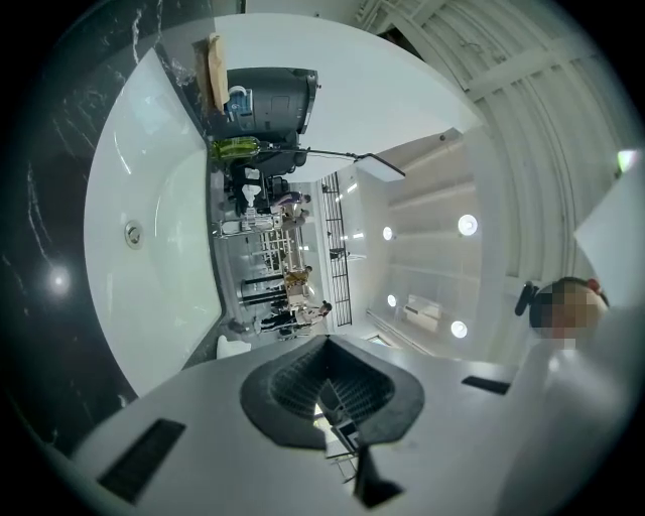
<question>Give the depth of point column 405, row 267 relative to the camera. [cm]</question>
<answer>Around 615.2 centimeters.</answer>
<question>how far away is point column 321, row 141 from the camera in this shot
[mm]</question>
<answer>That's 2362 millimeters.</answer>
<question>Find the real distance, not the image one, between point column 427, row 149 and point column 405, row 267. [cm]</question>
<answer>484.2 centimeters or so.</answer>
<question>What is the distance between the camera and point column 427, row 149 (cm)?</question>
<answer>Point column 427, row 149 sits about 429.6 centimeters away.</answer>
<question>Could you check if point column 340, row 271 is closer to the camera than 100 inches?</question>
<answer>No.</answer>
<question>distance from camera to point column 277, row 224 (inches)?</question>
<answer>About 17.0 inches from the camera.</answer>
